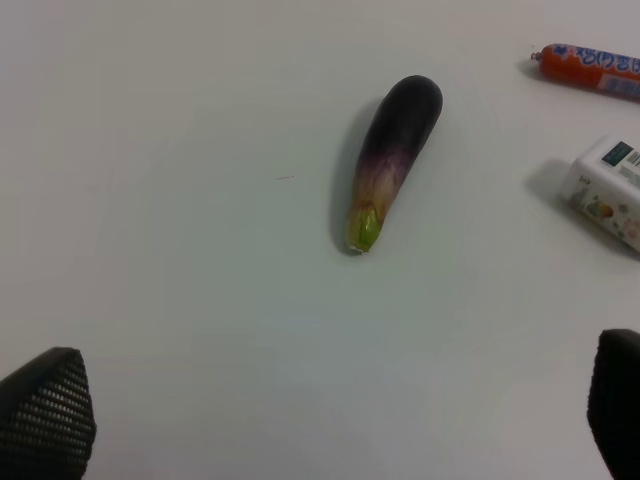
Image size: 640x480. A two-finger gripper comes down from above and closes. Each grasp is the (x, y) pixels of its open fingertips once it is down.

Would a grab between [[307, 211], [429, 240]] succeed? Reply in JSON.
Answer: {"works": false, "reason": "off_balance"}

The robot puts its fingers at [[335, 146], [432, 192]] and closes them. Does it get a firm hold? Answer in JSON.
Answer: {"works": true}

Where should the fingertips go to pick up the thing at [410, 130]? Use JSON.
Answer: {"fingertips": [[346, 151], [424, 179]]}

